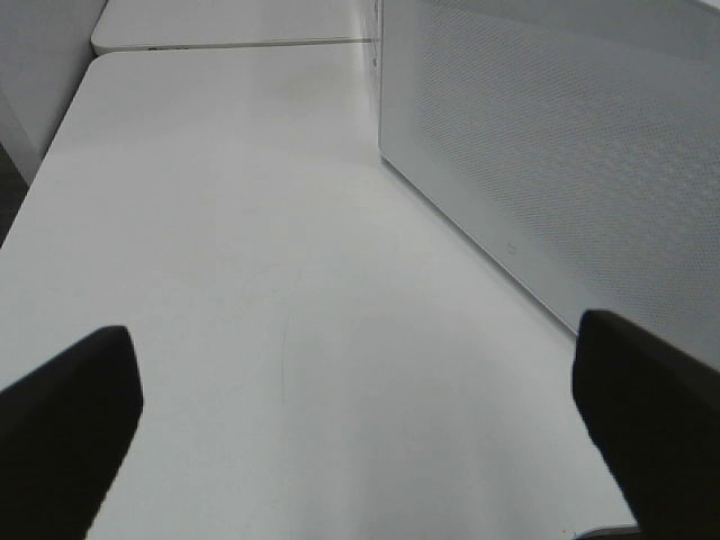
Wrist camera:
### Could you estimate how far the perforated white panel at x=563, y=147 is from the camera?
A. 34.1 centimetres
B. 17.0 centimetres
A

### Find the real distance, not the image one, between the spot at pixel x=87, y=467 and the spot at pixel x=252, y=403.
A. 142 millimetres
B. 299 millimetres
B

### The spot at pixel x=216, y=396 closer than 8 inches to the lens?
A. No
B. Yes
A

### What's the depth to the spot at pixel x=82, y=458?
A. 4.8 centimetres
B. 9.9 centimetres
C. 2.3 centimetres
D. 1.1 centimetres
B

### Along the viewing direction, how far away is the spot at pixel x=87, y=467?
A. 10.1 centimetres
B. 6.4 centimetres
A

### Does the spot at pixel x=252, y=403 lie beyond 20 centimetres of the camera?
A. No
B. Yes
B

